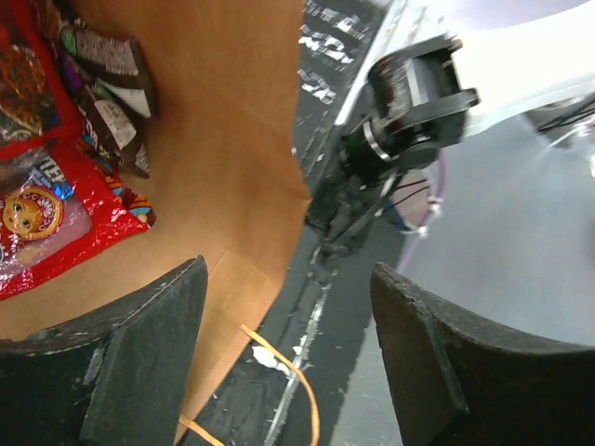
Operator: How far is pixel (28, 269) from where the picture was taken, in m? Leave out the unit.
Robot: 0.251
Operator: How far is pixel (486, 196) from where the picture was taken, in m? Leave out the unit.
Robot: 0.461
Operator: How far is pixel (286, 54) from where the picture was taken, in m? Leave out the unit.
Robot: 0.150
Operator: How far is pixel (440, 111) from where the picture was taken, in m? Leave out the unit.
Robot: 0.261
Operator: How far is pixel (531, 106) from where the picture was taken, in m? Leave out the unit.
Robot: 0.274
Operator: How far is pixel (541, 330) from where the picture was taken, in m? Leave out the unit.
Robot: 0.431
